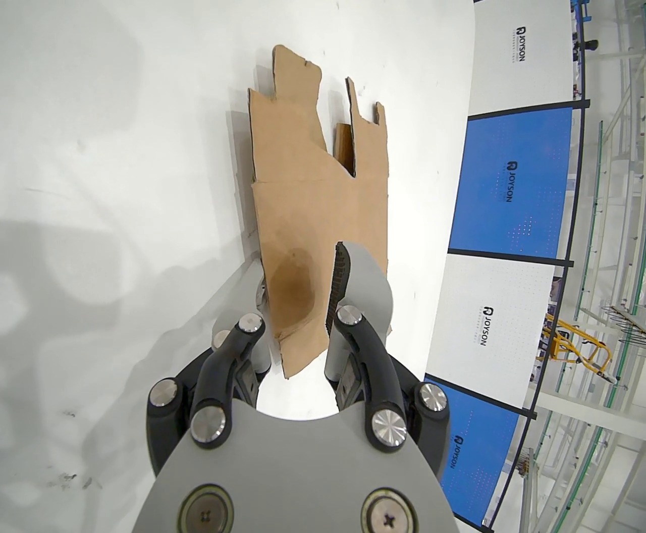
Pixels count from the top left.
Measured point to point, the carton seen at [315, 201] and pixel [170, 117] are 3.2 in apart.
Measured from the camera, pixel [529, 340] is 84.8 in away.
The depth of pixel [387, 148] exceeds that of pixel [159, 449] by 6.7 in.
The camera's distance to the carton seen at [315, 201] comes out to 5.8 in.
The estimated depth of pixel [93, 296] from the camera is 3.4 in.
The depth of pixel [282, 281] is 5.3 in.
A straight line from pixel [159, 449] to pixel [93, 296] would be 2.3 in long.
